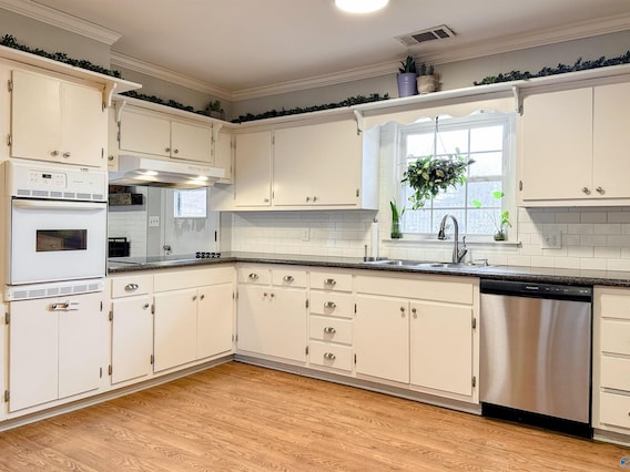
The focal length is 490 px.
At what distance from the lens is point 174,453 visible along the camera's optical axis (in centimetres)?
258

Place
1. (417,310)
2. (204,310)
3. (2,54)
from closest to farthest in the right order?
(2,54), (417,310), (204,310)

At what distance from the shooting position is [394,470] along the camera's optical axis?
243 cm

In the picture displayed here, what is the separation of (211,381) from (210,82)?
2.77 meters

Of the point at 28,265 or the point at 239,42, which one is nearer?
the point at 28,265

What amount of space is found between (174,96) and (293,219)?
157cm

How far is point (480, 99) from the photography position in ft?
11.3

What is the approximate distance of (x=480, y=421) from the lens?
3.08m

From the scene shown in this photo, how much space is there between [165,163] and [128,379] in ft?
5.29

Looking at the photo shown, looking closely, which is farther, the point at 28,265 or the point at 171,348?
the point at 171,348

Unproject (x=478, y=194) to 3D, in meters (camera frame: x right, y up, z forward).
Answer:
(1.30, 0.33, 3.90)

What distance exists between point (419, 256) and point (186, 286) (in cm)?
190

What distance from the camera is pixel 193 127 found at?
4.29 m

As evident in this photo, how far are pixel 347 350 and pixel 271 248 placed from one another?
1530 millimetres

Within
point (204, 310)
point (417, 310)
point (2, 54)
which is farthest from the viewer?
point (204, 310)

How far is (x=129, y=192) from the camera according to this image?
13.0ft

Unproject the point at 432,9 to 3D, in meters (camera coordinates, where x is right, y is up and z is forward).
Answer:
(0.74, 1.43, 3.08)

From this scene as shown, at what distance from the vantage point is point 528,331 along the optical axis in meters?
2.96

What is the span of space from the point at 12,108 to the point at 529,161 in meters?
3.20

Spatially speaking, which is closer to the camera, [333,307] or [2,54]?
[2,54]

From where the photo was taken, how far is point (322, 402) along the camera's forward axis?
3.38 meters

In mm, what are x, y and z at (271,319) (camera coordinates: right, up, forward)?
(-368, -704, 4091)

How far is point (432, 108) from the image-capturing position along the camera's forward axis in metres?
3.66
